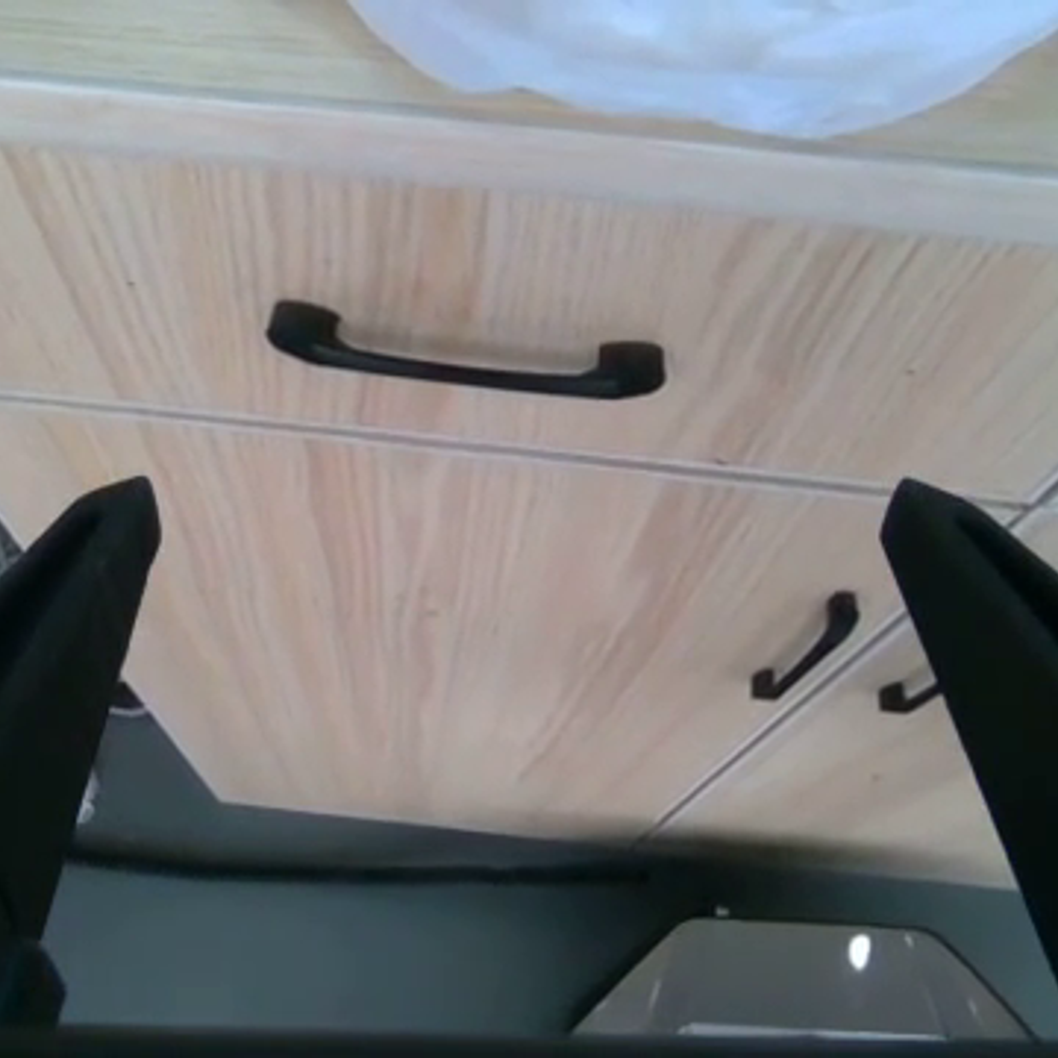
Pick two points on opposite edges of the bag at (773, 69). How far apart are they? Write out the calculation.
Physical span ≈ 12.9 cm
Edge pixels: (418, 69), (997, 69)
Span in pixels = 997 - 418 = 579 px
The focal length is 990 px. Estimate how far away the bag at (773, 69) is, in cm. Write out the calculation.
Depth = focal length × physical span / span in pixels = 990 × 12.9 / 579 = 22.1 cm
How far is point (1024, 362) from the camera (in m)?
0.301
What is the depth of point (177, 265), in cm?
30.2
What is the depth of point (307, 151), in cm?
25.6
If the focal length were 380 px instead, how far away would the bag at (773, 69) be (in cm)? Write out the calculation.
Depth = focal length × physical span / span in pixels = 380 × 12.9 / 579 = 8.5 cm
